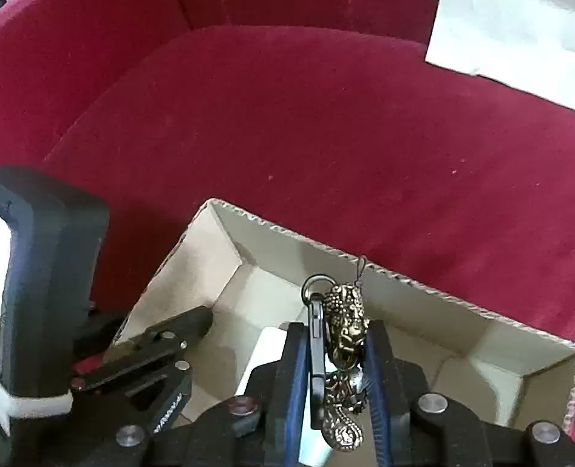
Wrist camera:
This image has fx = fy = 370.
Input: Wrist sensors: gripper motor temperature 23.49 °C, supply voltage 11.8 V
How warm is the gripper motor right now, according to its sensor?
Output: The gripper motor is at 23.49 °C.
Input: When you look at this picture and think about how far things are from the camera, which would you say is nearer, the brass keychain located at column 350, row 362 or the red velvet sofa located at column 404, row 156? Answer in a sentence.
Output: Between the brass keychain located at column 350, row 362 and the red velvet sofa located at column 404, row 156, the one closer to the camera is the brass keychain.
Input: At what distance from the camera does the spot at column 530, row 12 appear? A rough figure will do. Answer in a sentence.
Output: The depth of the spot at column 530, row 12 is 27 centimetres.
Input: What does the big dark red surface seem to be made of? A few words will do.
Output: Soft fabric
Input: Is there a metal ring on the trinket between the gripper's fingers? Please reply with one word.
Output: Yes
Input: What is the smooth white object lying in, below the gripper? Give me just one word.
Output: Box
